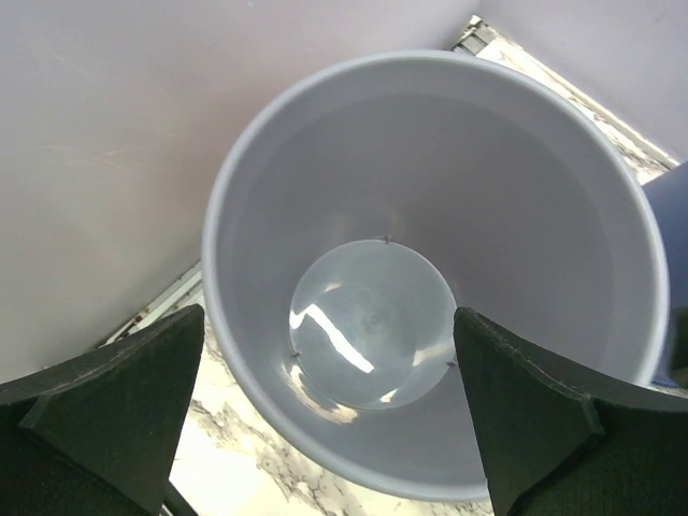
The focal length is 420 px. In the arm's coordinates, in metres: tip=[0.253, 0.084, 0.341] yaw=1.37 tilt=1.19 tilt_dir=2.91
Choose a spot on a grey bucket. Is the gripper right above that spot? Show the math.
Grey bucket: at (435, 160)
Spot straight below the gripper: (318, 373)
Offset right in the picture ≈ 0.090 m
Offset up in the picture ≈ 0.155 m
Picture right, in the arm's axes = (cos(yaw), sin(yaw)) = (cos(1.37), sin(1.37)) = (0.199, 0.980)
Picture up, in the arm's axes = (-sin(yaw), cos(yaw)) = (-0.980, 0.199)
Move = offset right · picture right + offset up · picture up = 0.090 · (0.199, 0.980) + 0.155 · (-0.980, 0.199) = (-0.134, 0.119) m
Target = tip + move = (0.253, 0.084) + (-0.134, 0.119) = (0.119, 0.203) m
Length of the move = √((-0.134)² + 0.119²) = 0.179 m
Lined up (within 0.02 m)? 0.179 ≥ 0.02, so no
